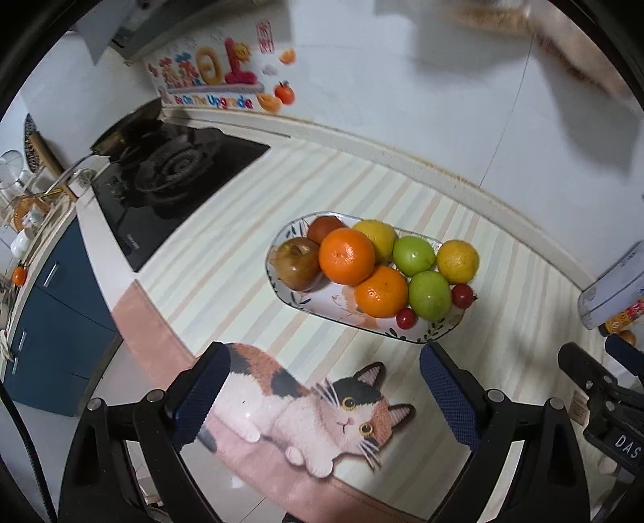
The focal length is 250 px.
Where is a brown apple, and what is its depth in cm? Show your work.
Pixel: (296, 262)
Opposite edges: (294, 238), (298, 290)
Apparent size = sqrt((298 - 294)^2 + (290 - 238)^2) = 52 px
Actual size ≈ 6.4 cm
Depth = focal length * actual size / apparent size = 250 * 6.4 / 52 = 30.8 cm
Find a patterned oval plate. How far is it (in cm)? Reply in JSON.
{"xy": [329, 300], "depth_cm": 32.0}
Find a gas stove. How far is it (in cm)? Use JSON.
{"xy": [171, 167], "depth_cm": 48.6}
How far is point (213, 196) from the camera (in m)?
0.45
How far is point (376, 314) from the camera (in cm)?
27.9
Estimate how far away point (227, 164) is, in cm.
49.0
